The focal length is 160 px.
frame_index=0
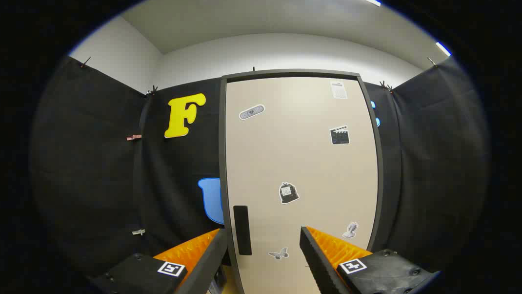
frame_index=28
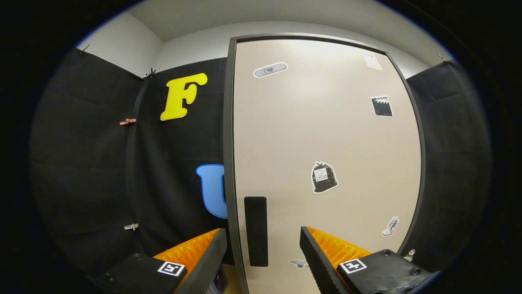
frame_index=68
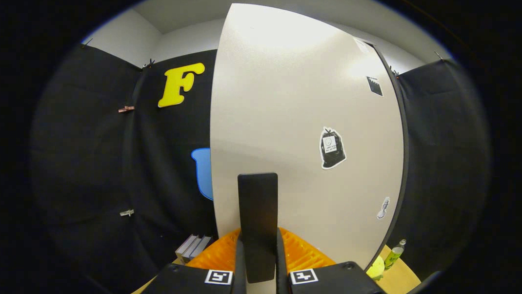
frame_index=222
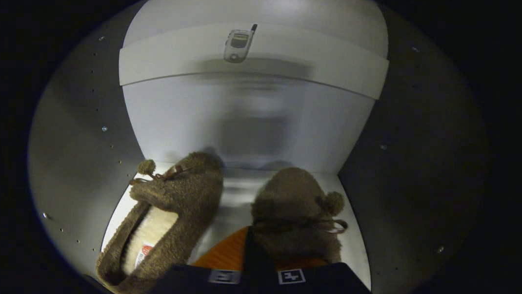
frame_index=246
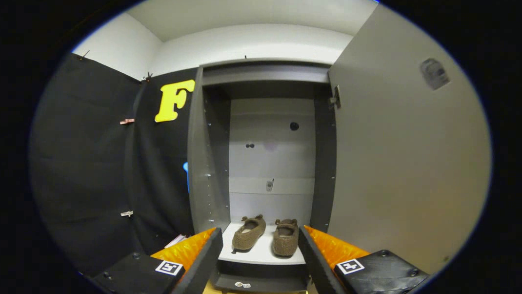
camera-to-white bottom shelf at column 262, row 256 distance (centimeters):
34.6
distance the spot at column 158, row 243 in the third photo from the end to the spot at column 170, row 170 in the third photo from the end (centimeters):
52.9
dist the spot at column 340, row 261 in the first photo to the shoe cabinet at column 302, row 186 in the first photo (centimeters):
25.7
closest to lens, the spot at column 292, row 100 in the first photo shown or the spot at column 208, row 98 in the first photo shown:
spot at column 292, row 100 in the first photo shown
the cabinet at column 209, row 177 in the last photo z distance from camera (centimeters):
42.6
